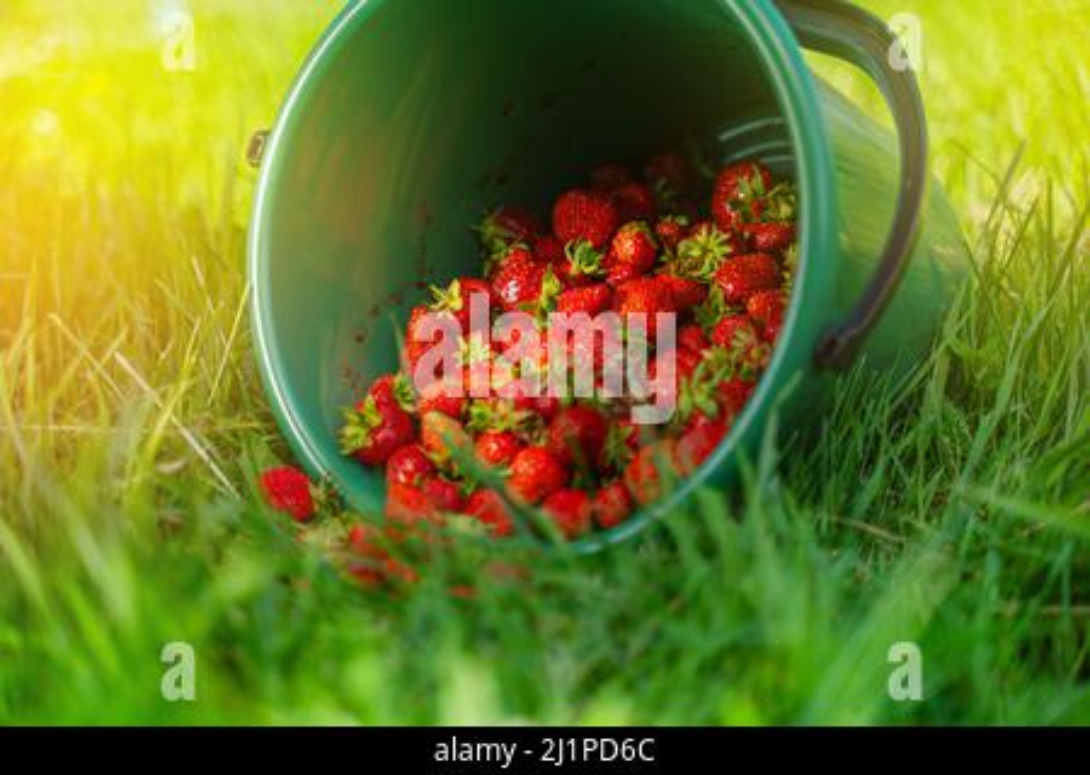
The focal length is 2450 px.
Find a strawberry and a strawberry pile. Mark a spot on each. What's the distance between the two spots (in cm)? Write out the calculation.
Strawberry: pixel (376, 425), depth ≈ 105.9 cm
Strawberry pile: pixel (584, 274), depth ≈ 110.8 cm
Offset in the image plane ≈ 11.3 cm
Depth offset = 110.8 − 105.9 = 4.9 cm
Straight-line distance = √(offset in the image plane² + depth offset²) = √(11.3² + 4.9²) = 12.3 cm
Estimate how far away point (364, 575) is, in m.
0.928
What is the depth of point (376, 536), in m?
0.939
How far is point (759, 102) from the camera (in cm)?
115.3
